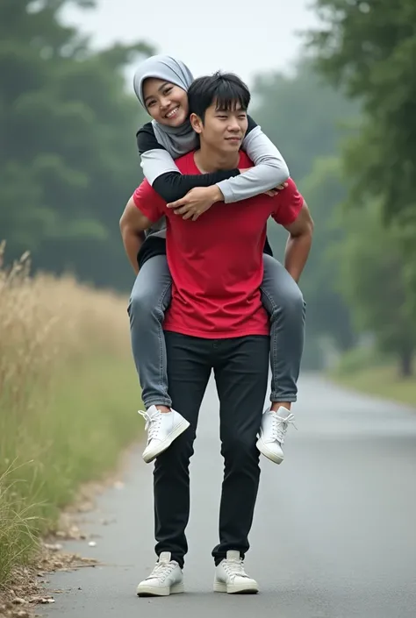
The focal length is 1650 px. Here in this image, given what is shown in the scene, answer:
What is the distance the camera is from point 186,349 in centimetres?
685

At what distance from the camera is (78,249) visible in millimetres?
62812

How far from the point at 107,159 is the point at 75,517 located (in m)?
54.8

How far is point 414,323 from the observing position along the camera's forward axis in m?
37.9

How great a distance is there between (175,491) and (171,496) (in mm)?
26

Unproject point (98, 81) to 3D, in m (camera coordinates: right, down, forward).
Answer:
(-4.26, -8.86, 64.38)

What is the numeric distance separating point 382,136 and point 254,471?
491 inches

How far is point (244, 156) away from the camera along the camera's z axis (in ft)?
22.8

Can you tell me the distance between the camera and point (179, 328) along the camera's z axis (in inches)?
270

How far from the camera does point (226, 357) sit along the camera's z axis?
22.5ft

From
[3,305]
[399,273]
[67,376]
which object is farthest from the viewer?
[399,273]

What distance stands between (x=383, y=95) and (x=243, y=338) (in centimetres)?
1165

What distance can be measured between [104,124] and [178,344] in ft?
200

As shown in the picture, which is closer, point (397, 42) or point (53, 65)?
point (397, 42)

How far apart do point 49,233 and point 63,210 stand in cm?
323

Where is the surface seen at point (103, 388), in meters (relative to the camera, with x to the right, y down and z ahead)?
(-1.20, 0.91, 18.84)

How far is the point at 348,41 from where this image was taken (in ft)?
65.1

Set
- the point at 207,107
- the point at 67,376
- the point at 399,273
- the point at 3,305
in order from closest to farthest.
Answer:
the point at 207,107, the point at 3,305, the point at 67,376, the point at 399,273

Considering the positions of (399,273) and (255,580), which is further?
(399,273)

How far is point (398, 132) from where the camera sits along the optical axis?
18.5 m

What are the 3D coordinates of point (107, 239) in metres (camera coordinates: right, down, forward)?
(-3.99, -2.75, 65.56)

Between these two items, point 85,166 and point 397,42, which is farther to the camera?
point 85,166

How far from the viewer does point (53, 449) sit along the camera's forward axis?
38.3 feet
